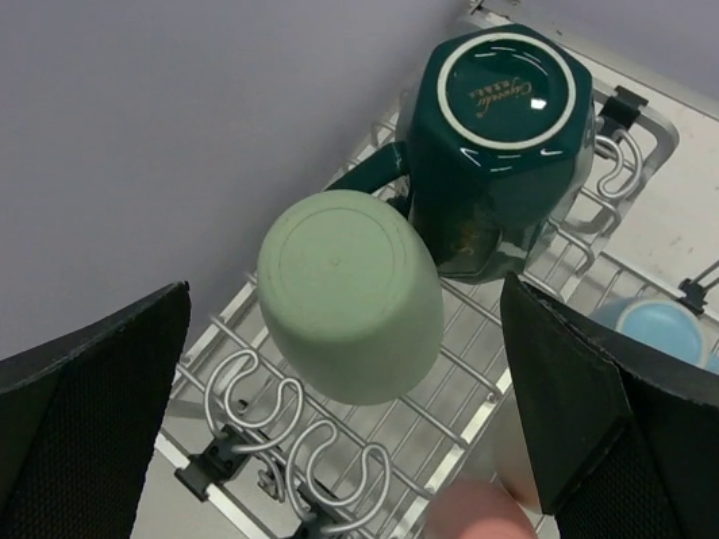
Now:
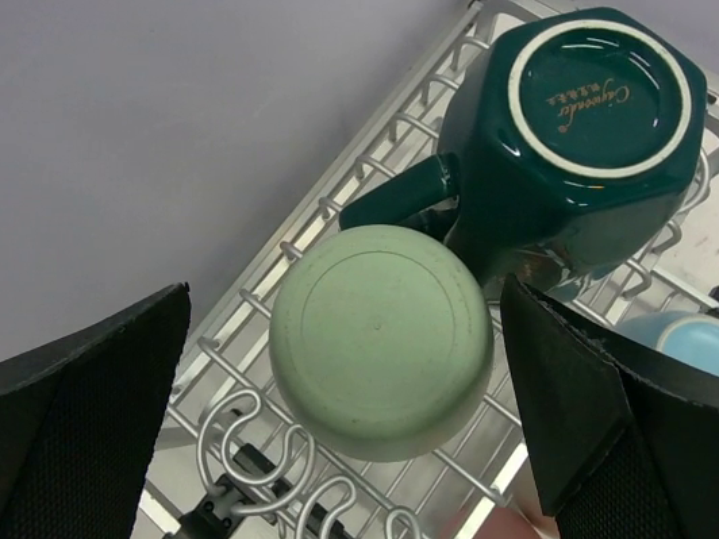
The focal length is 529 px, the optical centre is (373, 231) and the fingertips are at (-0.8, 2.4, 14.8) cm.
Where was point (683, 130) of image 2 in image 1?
[569, 112]
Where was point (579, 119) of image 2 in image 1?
[492, 107]
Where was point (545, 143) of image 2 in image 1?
[465, 126]
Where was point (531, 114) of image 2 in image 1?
[455, 104]
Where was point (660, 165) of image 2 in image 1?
[552, 138]
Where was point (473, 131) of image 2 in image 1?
[412, 119]
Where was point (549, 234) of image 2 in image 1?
[475, 199]
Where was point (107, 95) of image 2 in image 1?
[133, 106]
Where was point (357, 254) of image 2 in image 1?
[323, 210]
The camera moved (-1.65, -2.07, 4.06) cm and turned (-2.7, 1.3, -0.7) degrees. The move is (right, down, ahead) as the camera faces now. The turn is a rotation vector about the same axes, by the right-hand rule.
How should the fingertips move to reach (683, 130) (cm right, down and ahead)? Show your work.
In image 1: (569, 112)
Lens distortion: small
Without the rotation = (569, 112) rotated by (2.7, -1.3, 0.7) degrees = (559, 89)
Shift in x = 559 - 683 = -124 px
Pixels from centre = 559 - 373 = 186 px
Depth = (focal length * move right - pixels from centre * move ahead) / shift = (529 * (-1.65) - 186 * 4.06) / (-124) = (-872.85 - 755.16) / (-124) = -1628.01 / (-124) = 13.1 cm
Right of the camera = (x - centre x) * depth / focal length = (683 - 373) * 13.1 / 529 = 7.7 cm
Down from the camera = (y - centre y) * depth / focal length = (130 - 231) * 13.1 / 529 = -2.5 cm
From the fingertips = (right, down, depth) - fingertips = (7.7, -2.5, 13.1) - (-0.8, 2.4, 14.8) = (8.5, -4.9, -1.7) cm
If I closed now, would that point be between the fingertips? no
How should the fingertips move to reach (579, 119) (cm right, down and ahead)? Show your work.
In image 1: (492, 107)
Lens distortion: small
Without the rotation = (492, 107) rotated by (2.7, -1.3, 0.7) degrees = (482, 82)
Shift in x = 482 - 579 = -97 px
Pixels from centre = 482 - 373 = 109 px
Depth = (focal length * move right - pixels from centre * move ahead) / shift = (529 * (-1.65) - 109 * 4.06) / (-97) = (-872.85 - 442.54) / (-97) = -1315.39 / (-97) = 13.6 cm
Right of the camera = (x - centre x) * depth / focal length = (579 - 373) * 13.6 / 529 = 5.3 cm
Down from the camera = (y - centre y) * depth / focal length = (119 - 231) * 13.6 / 529 = -2.9 cm
From the fingertips = (right, down, depth) - fingertips = (5.3, -2.9, 13.6) - (-0.8, 2.4, 14.8) = (6.1, -5.3, -1.2) cm
If I closed now, would that point be between the fingertips? no
